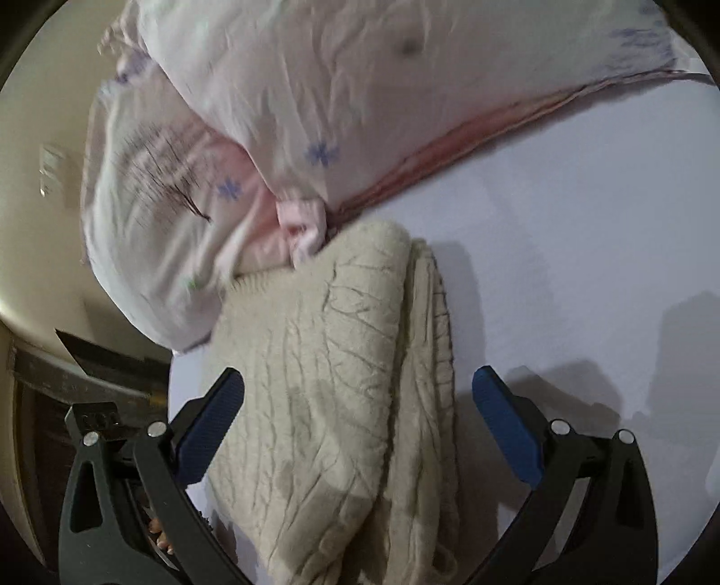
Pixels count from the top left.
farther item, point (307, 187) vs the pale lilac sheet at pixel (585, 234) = Point (307, 187).
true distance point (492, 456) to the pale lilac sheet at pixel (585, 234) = 5.2 in.
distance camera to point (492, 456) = 4.7 in.
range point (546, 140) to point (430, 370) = 6.8 in.
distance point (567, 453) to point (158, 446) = 4.4 in.
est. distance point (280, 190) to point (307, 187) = 1.0 in.
